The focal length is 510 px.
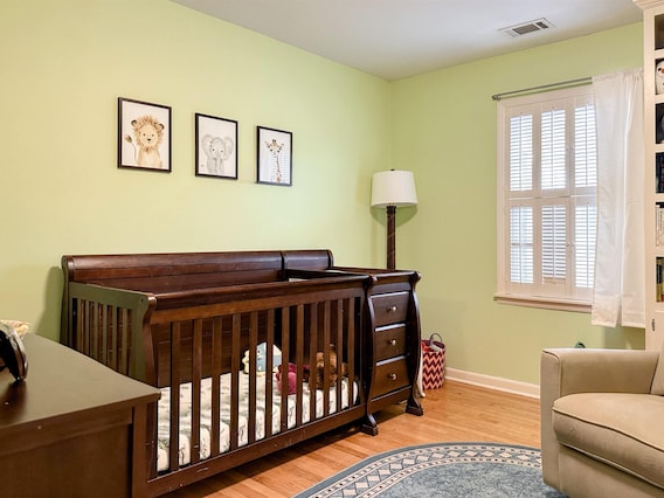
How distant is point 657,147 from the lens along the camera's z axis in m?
2.57

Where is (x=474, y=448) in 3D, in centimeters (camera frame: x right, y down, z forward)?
(72, 101, 257)

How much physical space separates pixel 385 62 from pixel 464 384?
97.4 inches

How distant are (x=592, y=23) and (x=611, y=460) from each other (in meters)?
2.56

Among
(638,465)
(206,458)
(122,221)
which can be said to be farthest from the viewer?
(122,221)

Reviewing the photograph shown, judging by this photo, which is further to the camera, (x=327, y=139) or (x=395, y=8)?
(x=327, y=139)

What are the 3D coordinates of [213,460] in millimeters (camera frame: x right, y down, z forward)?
(-487, 867, 2108)

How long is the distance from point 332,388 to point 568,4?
8.12 feet

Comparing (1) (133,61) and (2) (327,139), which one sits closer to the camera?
(1) (133,61)

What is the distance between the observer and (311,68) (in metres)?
3.62

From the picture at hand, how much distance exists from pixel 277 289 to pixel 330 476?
2.85ft

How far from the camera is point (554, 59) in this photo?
338cm

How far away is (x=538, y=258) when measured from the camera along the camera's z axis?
348cm

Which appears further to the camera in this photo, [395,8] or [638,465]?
[395,8]

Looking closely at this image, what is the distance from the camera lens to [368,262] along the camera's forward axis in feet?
13.6

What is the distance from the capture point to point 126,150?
2646mm

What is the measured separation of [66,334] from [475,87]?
311 centimetres

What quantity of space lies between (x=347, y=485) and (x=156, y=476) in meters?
0.79

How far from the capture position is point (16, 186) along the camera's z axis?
7.57 feet

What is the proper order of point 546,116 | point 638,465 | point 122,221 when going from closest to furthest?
1. point 638,465
2. point 122,221
3. point 546,116

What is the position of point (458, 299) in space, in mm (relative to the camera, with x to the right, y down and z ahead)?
(972, 389, 3883)

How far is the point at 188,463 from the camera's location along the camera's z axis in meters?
2.04

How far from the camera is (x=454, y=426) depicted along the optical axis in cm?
290
